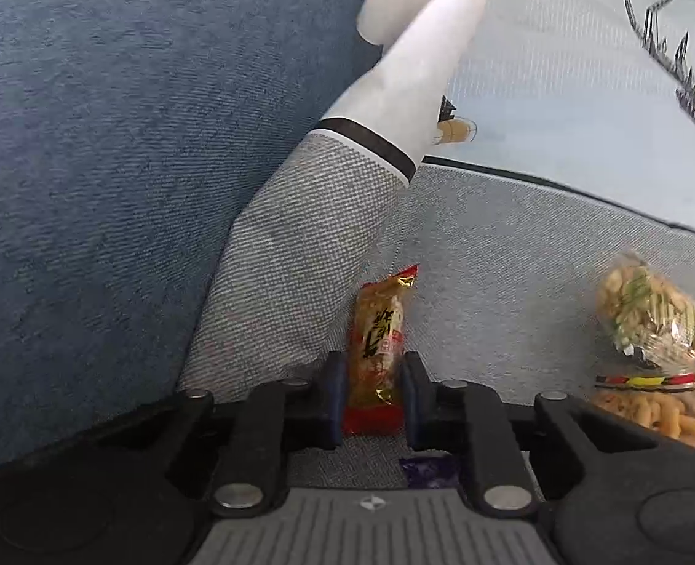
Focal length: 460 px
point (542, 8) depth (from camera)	274 mm
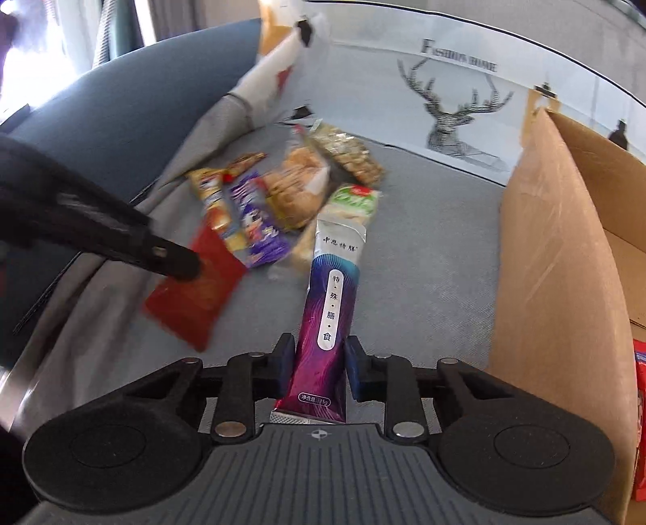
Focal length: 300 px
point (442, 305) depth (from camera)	220 mm
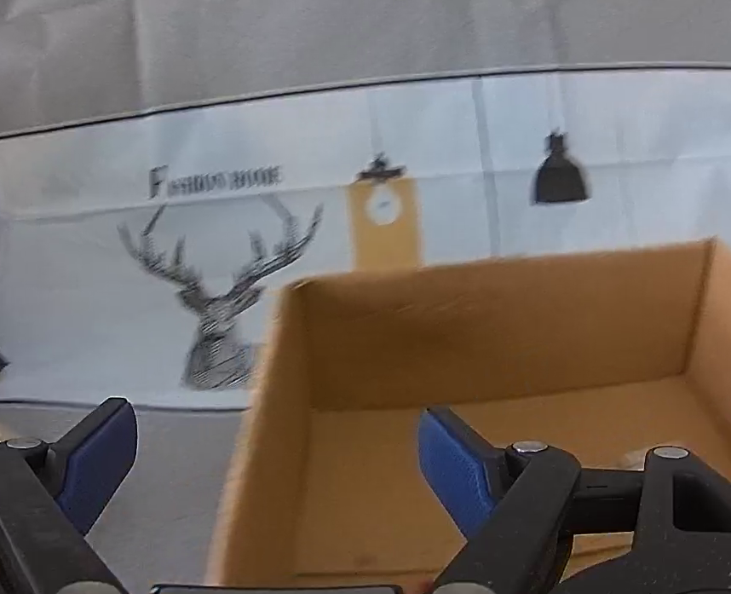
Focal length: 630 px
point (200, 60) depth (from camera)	552 mm
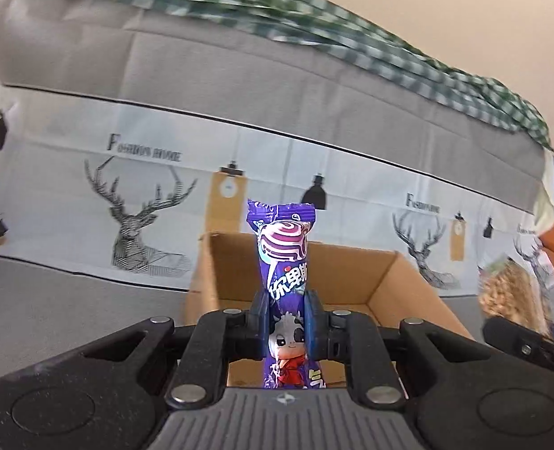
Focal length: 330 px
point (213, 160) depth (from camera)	547 mm
